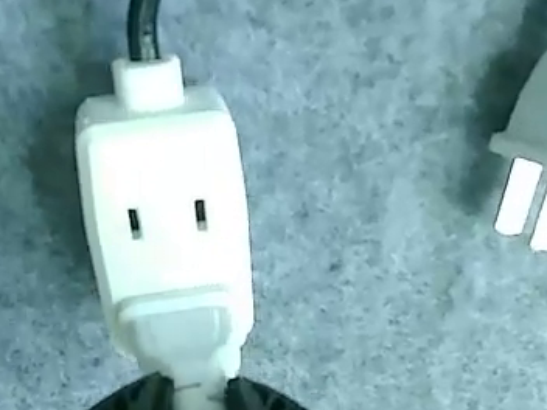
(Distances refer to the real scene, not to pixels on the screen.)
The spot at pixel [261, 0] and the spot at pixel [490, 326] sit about eleven centimetres from each other.
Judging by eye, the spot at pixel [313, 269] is nineteen centimetres from the camera.
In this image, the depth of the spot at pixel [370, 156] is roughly nineteen centimetres.
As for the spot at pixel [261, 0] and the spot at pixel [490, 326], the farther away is the spot at pixel [490, 326].
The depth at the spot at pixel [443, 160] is nineteen centimetres.
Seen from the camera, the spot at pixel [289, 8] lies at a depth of seventeen centimetres.
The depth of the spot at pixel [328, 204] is nineteen centimetres.
